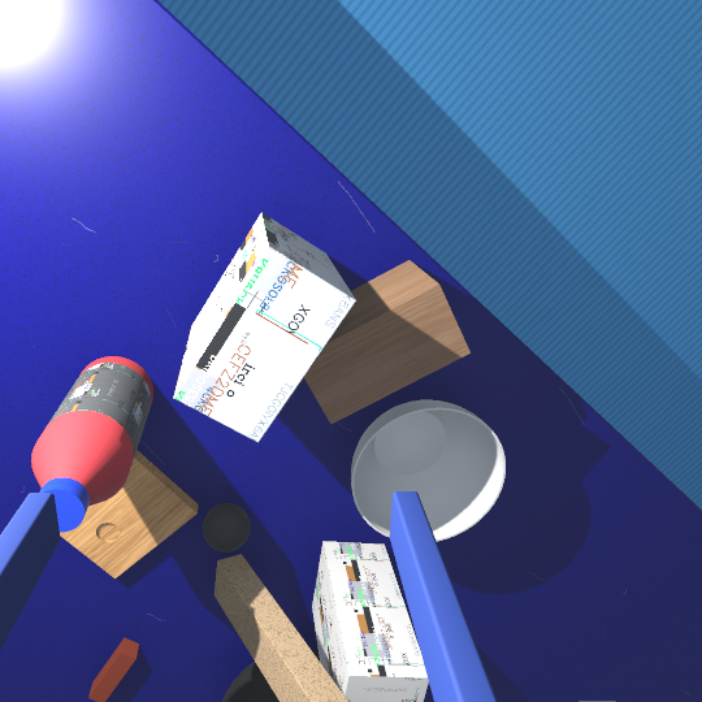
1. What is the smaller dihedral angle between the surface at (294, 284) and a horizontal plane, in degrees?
0
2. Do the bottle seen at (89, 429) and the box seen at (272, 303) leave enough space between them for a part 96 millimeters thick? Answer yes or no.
no
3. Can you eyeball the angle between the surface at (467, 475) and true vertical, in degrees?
30
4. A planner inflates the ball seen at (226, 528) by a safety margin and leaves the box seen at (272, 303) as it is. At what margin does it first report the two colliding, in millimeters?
134
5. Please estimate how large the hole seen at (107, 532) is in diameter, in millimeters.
21
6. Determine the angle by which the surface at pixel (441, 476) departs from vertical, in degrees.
39
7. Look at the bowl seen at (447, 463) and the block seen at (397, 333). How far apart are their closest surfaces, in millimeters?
29
